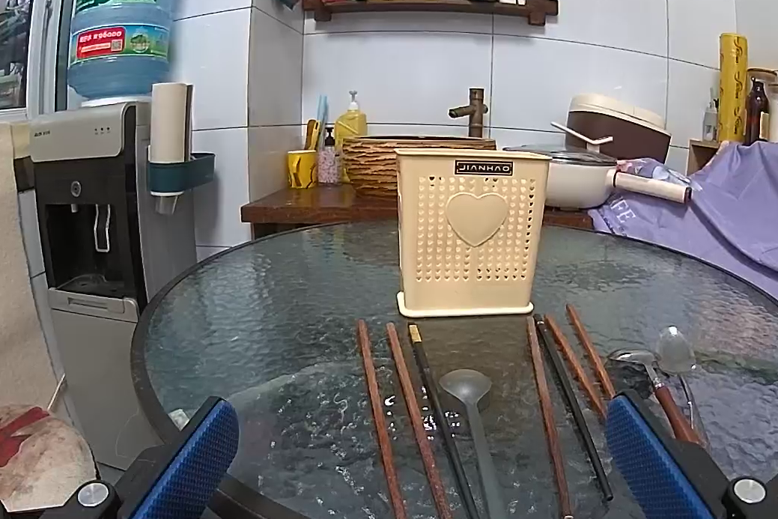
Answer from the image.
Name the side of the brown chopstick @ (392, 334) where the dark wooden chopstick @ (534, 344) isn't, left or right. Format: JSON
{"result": "left"}
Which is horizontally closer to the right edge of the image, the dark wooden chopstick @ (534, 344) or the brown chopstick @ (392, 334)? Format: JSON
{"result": "the dark wooden chopstick"}
